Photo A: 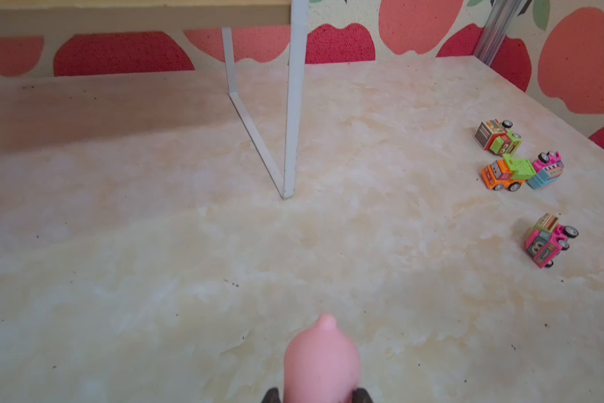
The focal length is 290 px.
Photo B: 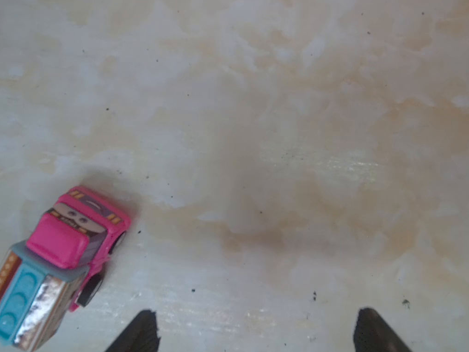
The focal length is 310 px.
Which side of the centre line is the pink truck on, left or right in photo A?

right

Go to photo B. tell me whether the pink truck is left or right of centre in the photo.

left

